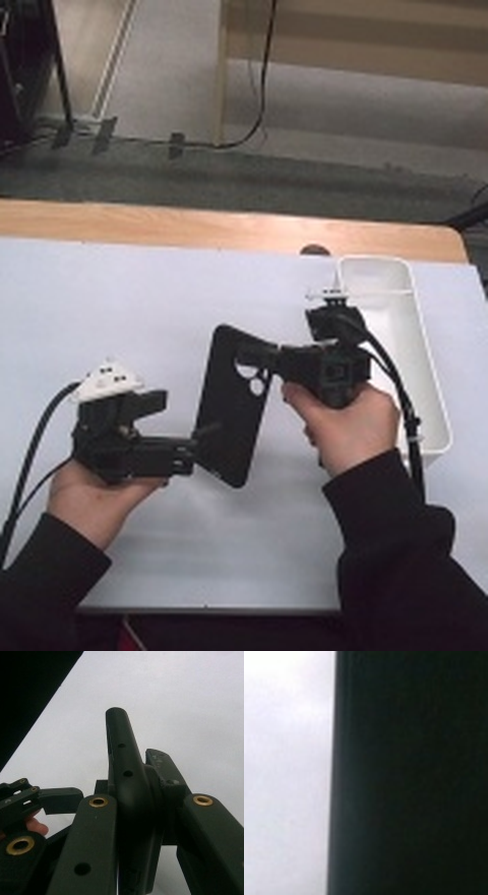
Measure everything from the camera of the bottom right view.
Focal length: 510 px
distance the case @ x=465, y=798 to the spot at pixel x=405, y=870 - 0.024 m.
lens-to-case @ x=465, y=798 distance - 0.126 m.
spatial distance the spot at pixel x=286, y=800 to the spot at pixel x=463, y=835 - 0.118 m.
